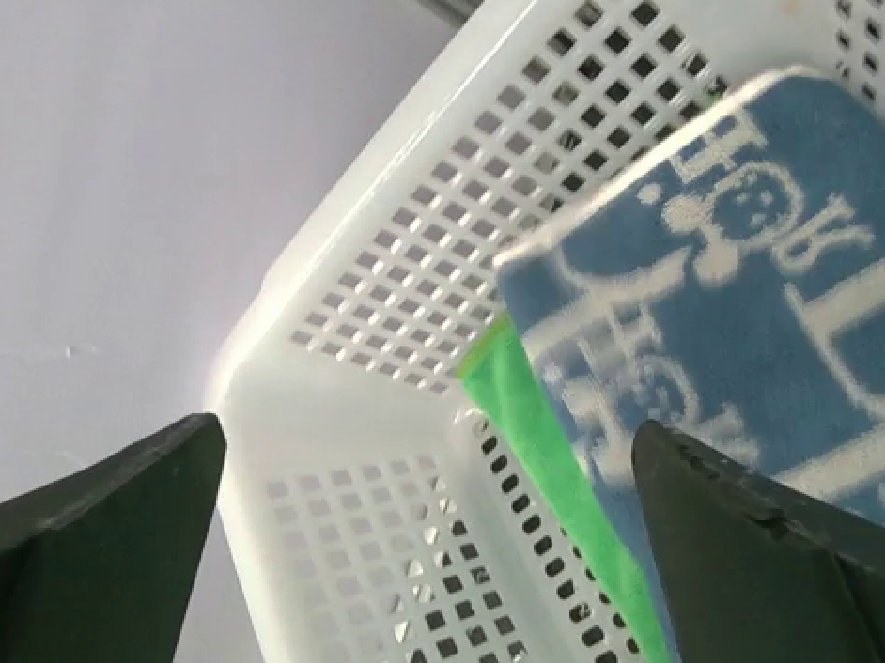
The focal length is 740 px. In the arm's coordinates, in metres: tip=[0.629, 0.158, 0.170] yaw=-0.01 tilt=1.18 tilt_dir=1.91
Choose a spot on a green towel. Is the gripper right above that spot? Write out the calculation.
Green towel: pixel (495, 372)
Spot straight below the gripper: (639, 458)
Error right in the picture ≈ -0.062 m
Error up in the picture ≈ 0.033 m
Picture right, in the arm's axes = (cos(yaw), sin(yaw)) = (cos(-0.01), sin(-0.01)) = (1.000, -0.010)
Picture up, in the arm's axes = (-sin(yaw), cos(yaw)) = (0.010, 1.000)
Move = error right × picture right + error up × picture up = -0.062 × (1.000, -0.010) + 0.033 × (0.010, 1.000) = (-0.062, 0.034) m
Goal = tip + move = (0.629, 0.158) + (-0.062, 0.034) = (0.567, 0.192) m
Distance to move = √((-0.062)² + 0.034²) = 0.071 m
Lined up (within 0.02 m)? 0.071 ≥ 0.02, so no
